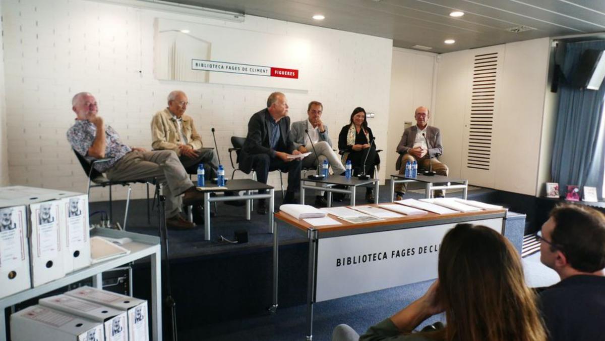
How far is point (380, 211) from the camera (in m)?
2.57
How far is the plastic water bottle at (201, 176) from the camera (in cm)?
320.3
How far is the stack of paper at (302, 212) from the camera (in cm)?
235.4
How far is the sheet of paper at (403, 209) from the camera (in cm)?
263.3
